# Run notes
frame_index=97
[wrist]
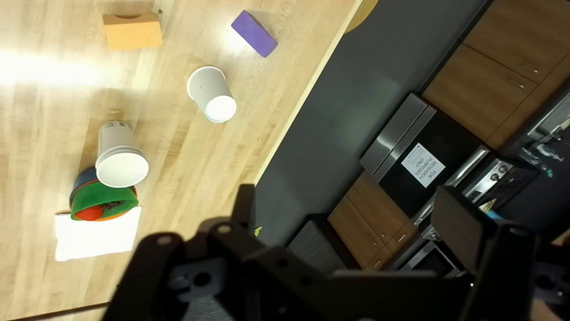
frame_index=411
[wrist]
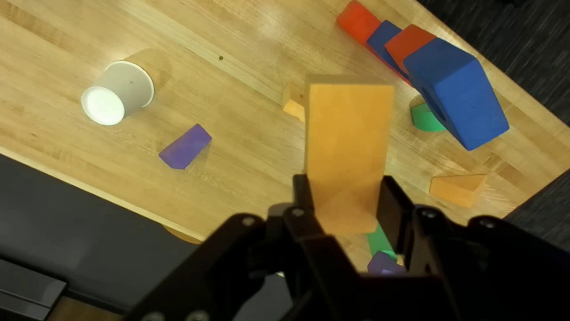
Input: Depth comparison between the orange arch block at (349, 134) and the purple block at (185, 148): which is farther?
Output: purple block
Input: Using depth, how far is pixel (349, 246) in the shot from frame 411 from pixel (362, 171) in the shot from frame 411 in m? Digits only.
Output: 0.60
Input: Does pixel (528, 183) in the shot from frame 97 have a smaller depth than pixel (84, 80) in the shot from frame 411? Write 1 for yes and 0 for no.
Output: 0
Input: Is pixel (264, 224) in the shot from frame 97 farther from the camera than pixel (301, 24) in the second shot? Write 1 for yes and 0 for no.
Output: 1
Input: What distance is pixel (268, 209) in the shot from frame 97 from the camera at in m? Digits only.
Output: 2.72
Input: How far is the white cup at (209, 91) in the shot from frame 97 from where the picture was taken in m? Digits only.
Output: 0.58
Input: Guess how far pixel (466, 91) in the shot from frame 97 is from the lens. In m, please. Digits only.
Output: 2.25
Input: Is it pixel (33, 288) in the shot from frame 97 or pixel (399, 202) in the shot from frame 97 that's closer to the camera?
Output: pixel (33, 288) in the shot from frame 97
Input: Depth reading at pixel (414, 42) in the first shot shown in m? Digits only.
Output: 2.22
